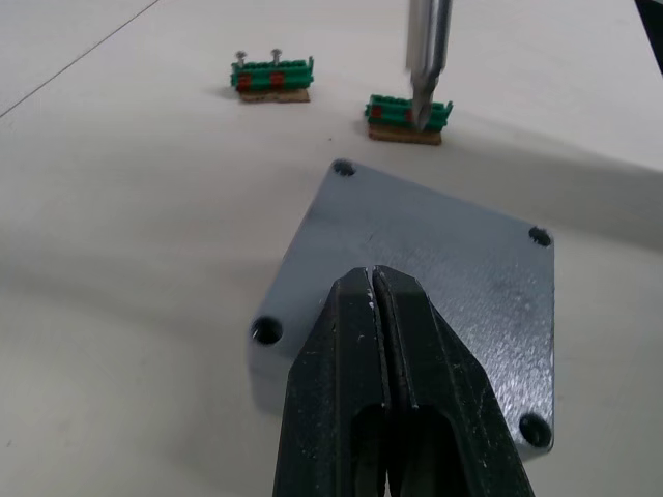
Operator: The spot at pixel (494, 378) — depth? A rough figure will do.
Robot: It's 4 in away.
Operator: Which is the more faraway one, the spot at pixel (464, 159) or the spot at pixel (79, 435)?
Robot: The spot at pixel (464, 159) is the farther one.
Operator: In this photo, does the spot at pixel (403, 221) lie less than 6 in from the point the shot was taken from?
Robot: Yes.
